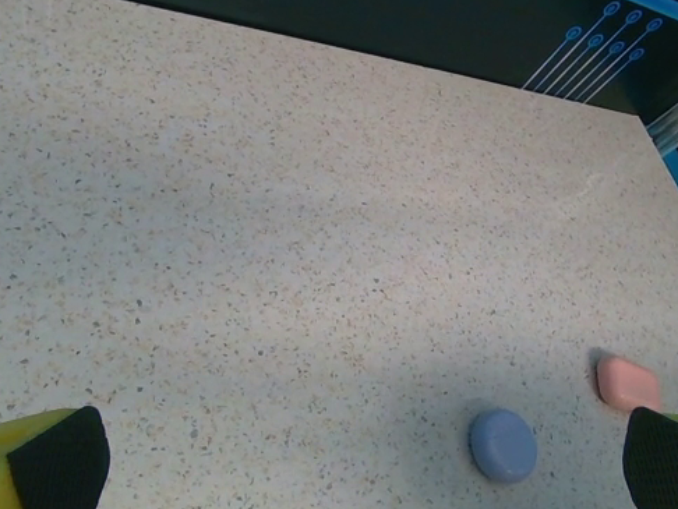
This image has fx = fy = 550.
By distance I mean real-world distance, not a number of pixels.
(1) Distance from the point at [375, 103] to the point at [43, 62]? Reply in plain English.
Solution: Somewhere around 0.276 m.
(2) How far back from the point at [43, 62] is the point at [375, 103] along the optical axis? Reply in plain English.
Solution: It's 0.130 m farther away.
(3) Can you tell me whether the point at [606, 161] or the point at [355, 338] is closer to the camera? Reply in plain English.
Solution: The point at [355, 338] is closest.
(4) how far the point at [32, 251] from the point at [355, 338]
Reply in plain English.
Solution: Looks like 0.208 m.
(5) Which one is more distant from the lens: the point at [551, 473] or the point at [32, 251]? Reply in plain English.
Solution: I'd go with the point at [551, 473].
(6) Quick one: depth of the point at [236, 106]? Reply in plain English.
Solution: Roughly 0.439 m.
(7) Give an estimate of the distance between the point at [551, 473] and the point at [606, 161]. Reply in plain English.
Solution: About 0.409 m, straight-line.
